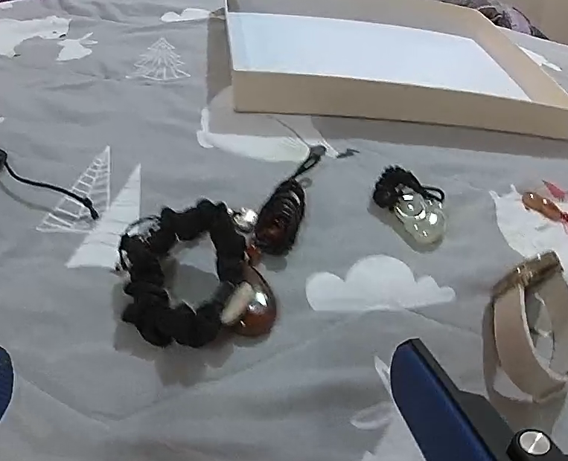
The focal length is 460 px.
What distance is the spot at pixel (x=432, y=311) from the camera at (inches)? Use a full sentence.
The range from the camera to the spot at pixel (x=432, y=311) is 9.0 in.
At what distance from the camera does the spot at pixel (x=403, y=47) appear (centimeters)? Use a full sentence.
The distance between the lens and the spot at pixel (x=403, y=47) is 45.9 cm.
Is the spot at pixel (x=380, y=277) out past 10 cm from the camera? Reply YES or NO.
YES
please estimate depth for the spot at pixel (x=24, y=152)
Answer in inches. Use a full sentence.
In this image, the depth of the spot at pixel (x=24, y=152) is roughly 10.6 in.
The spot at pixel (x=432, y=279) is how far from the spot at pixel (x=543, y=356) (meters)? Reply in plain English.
Straight-line distance, the spot at pixel (x=543, y=356) to the spot at pixel (x=432, y=279): 0.079 m.
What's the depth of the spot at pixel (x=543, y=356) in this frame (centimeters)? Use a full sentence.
The spot at pixel (x=543, y=356) is at a depth of 21.7 cm.
